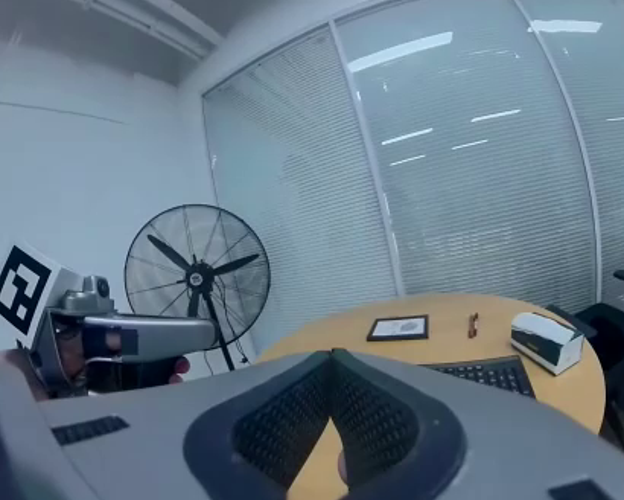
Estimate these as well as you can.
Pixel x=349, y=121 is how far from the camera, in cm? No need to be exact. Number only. 107
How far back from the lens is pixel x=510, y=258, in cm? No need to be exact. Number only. 86
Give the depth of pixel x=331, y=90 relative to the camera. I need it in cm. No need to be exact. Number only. 108
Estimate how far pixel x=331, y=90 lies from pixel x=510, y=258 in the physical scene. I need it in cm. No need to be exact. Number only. 125
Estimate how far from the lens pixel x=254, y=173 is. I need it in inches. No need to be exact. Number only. 53
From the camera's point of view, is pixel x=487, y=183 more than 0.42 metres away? Yes.
